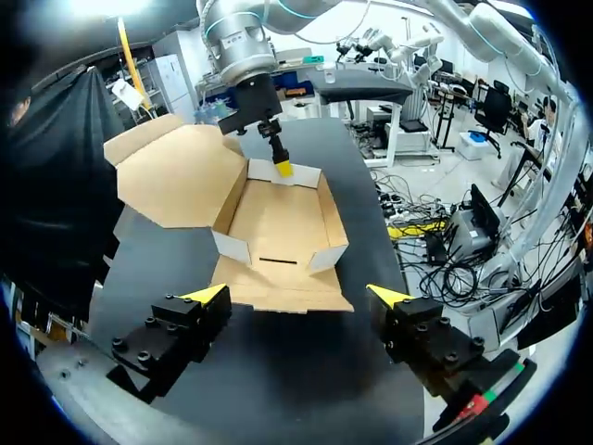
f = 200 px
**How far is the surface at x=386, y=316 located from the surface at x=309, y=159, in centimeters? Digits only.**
44

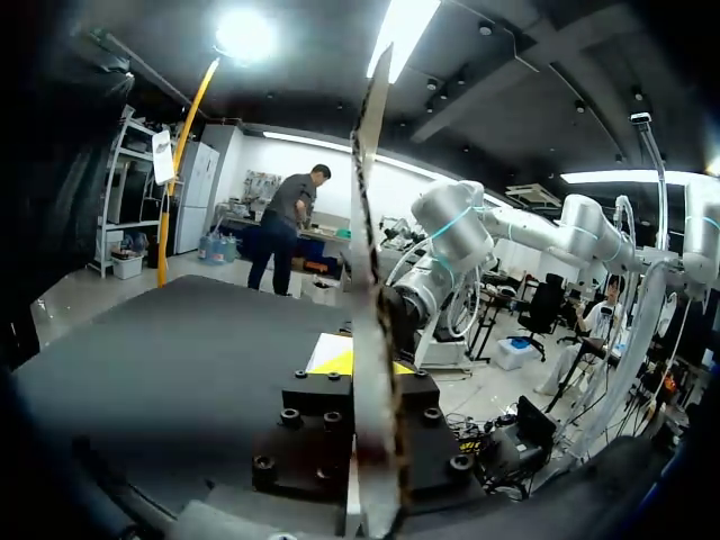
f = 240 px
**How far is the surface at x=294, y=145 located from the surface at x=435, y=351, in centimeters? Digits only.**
469

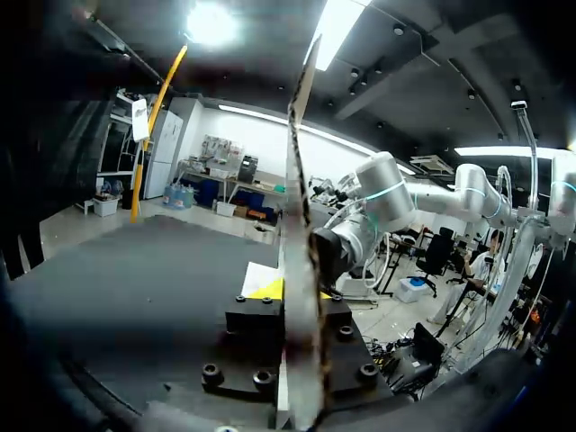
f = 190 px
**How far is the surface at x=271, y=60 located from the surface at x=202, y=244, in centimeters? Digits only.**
367

